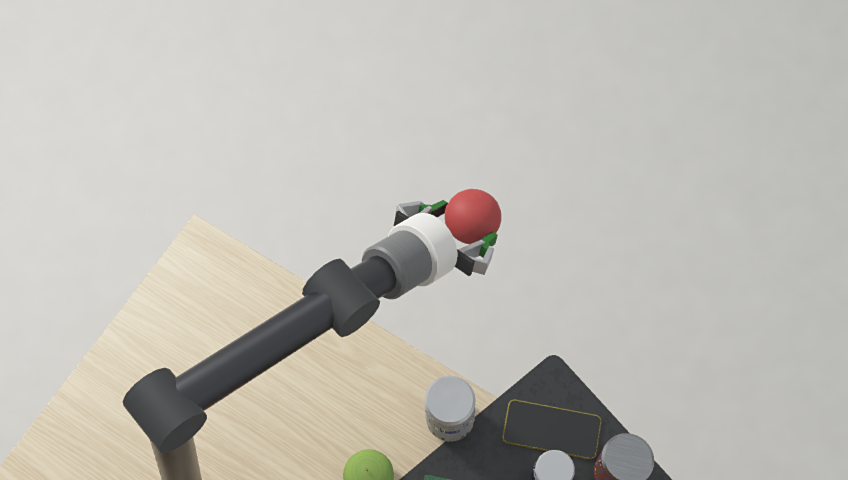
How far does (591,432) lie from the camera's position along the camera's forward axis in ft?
5.822

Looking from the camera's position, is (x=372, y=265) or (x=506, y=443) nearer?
(x=372, y=265)

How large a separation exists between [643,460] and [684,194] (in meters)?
1.200

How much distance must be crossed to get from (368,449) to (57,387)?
3.712ft

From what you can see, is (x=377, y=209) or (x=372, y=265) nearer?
(x=372, y=265)

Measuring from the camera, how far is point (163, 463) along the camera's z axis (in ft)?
4.453

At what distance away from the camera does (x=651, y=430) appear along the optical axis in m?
2.531

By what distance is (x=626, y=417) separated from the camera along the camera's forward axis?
2543 mm

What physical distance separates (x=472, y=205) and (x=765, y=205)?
56.44 inches

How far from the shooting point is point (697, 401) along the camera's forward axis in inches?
100.51

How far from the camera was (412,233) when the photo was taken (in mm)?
1423

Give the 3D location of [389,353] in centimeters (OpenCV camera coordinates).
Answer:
(-5.4, 17.7, 183.8)

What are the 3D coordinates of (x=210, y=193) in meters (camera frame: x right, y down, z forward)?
(-0.502, -0.109, 2.770)

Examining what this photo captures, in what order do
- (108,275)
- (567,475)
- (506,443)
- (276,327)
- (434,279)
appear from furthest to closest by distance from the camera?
1. (108,275)
2. (506,443)
3. (567,475)
4. (434,279)
5. (276,327)

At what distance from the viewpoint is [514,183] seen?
2761 mm

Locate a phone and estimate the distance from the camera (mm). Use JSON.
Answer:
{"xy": [552, 429], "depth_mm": 1778}

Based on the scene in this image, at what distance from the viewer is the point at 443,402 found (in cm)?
169.3

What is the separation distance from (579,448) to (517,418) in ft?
0.336
